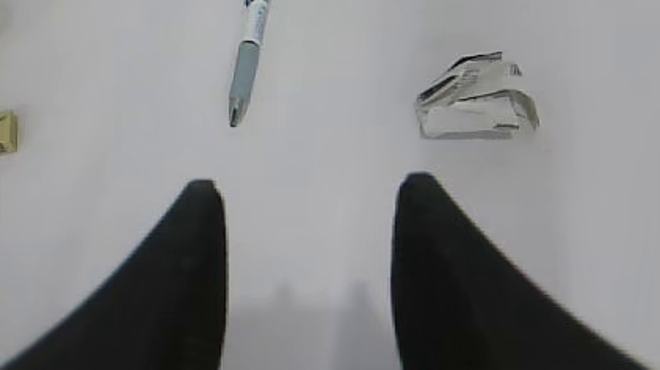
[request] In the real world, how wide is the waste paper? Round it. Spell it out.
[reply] Six centimetres.
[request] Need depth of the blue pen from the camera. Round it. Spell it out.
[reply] Forty-four centimetres.
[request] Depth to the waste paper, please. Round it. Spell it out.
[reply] Forty centimetres.
